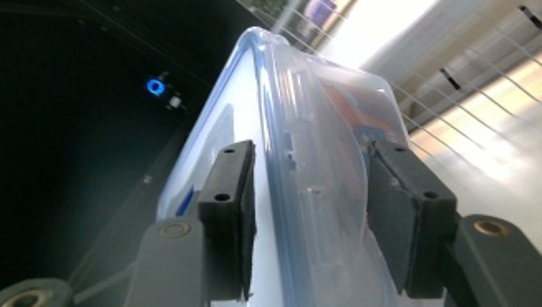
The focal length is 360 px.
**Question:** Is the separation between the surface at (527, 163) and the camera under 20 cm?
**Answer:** no

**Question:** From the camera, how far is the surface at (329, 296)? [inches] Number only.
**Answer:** 3.6

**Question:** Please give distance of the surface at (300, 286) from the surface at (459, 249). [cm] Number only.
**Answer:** 3.8

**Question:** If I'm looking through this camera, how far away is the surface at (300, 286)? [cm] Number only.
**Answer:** 8.8

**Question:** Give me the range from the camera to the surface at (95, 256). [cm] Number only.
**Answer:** 116.2

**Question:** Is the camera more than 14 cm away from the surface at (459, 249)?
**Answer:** no

